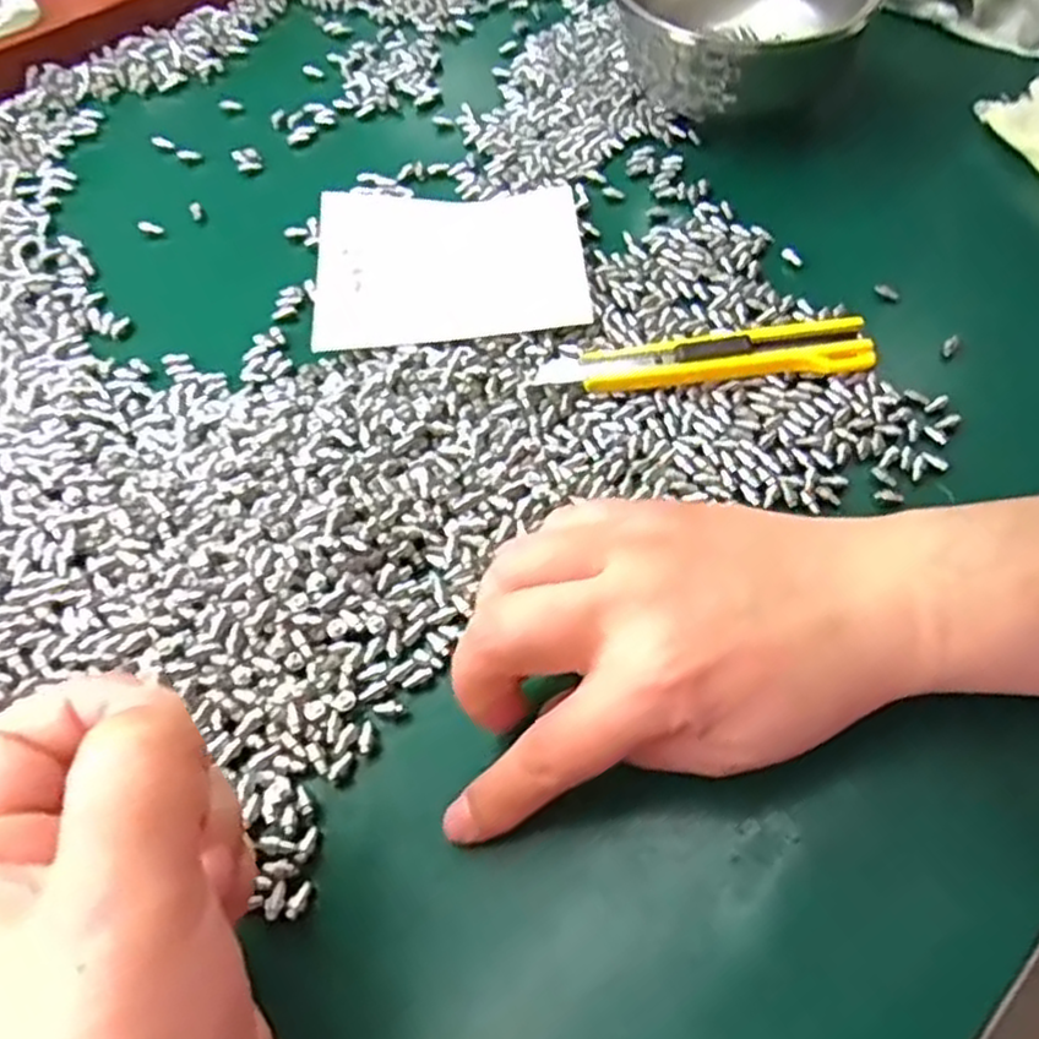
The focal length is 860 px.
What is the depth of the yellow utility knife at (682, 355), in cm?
33.9
